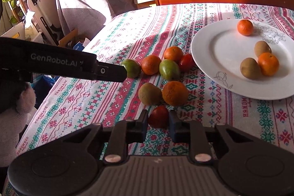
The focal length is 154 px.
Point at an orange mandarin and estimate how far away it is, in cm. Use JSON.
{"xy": [174, 93], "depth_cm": 17.1}
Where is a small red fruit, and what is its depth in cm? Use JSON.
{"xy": [159, 116], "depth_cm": 13.7}
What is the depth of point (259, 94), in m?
0.15
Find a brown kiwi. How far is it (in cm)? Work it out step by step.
Location: (149, 93)
Edges: (138, 96), (161, 92)
Span in pixels = sqrt((161 - 138)**2 + (96 - 92)**2) = 23 px
Real span ~ 2.9 cm
Distance from the camera = focal length * real span / span in pixels = 154 * 2.9 / 23 = 19.4 cm
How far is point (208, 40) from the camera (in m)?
0.25
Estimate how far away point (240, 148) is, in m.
0.06
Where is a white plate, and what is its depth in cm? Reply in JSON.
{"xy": [211, 54], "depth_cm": 22.6}
